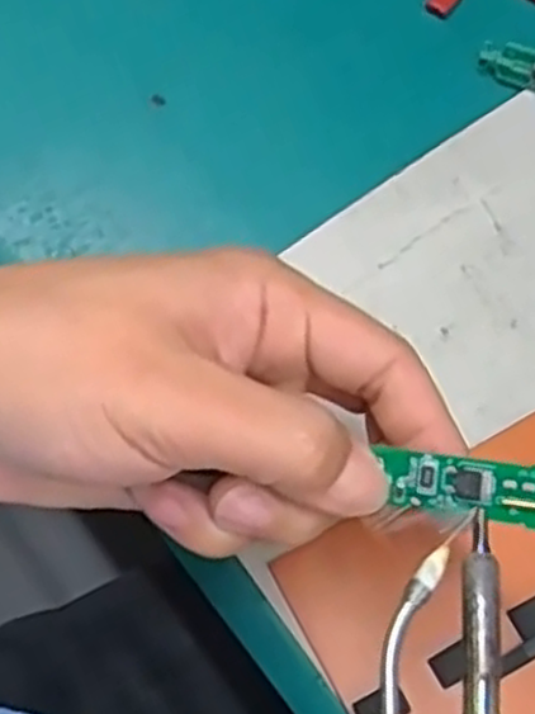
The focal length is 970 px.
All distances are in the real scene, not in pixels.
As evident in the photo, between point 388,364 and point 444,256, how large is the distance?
0.11 m

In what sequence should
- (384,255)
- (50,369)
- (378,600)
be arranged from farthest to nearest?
1. (384,255)
2. (378,600)
3. (50,369)

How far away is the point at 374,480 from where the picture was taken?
0.23 meters

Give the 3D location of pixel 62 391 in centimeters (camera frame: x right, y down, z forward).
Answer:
(-4.4, 0.7, 21.2)

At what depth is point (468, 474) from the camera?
0.747 feet

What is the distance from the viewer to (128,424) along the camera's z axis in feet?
0.70

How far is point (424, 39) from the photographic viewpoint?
1.230 ft

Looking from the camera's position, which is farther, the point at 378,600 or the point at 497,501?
the point at 378,600

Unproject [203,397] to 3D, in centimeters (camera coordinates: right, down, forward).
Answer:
(-1.4, 0.9, 21.6)

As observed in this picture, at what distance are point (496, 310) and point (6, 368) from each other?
7.24 inches

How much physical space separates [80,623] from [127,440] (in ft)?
1.12

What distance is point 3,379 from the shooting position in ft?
0.70

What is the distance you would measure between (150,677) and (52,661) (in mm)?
57

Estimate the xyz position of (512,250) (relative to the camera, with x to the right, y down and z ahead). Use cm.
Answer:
(8.8, -3.8, 34.4)

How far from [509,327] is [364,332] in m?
0.11

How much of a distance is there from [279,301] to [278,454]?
43mm

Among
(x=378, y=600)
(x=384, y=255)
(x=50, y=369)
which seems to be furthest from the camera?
(x=384, y=255)

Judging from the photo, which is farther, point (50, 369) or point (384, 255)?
point (384, 255)

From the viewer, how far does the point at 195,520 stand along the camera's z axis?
9.48 inches

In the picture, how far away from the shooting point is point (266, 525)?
239 millimetres

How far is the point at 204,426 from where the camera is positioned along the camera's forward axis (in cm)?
21.5

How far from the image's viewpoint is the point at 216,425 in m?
0.21
